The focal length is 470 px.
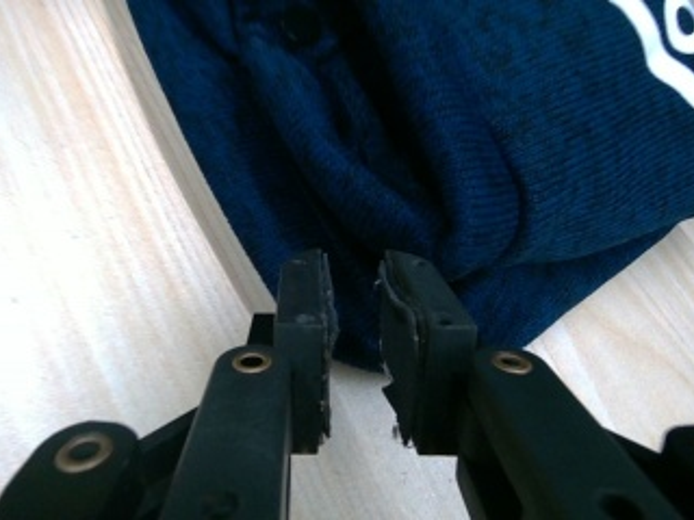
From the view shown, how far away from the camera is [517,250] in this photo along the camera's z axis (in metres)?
0.116

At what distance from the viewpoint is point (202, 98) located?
0.410 ft

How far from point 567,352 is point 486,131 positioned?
0.253ft

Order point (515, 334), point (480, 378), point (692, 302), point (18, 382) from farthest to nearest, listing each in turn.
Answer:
point (692, 302) > point (515, 334) > point (18, 382) > point (480, 378)

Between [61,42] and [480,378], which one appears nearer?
[480,378]

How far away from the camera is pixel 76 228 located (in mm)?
121

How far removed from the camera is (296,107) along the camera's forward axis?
0.388ft

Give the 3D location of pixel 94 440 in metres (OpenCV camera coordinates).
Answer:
(-0.031, 0.022, 0.056)

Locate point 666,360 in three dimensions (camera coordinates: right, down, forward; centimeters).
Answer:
(10.7, 3.4, 16.6)

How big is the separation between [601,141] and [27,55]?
0.169 metres

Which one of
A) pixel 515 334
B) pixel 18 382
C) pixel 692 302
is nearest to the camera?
pixel 18 382

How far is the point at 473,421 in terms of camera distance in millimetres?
72

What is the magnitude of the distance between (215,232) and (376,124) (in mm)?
54

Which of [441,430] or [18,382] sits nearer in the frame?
[441,430]

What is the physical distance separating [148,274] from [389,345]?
0.234 ft

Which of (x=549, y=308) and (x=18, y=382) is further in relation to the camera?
(x=549, y=308)

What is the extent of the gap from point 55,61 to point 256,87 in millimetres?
64

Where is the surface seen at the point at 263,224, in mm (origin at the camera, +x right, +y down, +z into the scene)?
(-20, -9, 113)

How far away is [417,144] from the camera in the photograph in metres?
0.110

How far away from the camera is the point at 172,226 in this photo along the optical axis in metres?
0.129

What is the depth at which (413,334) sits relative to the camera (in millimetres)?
77

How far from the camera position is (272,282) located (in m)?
0.114
